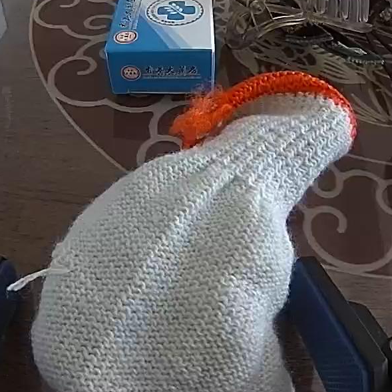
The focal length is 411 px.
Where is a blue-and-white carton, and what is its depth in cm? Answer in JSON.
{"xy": [164, 10], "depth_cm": 17.1}
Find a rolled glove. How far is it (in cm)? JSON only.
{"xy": [177, 278], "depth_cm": 8.8}
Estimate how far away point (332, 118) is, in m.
0.117
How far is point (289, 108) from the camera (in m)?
0.122
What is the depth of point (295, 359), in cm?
11.1
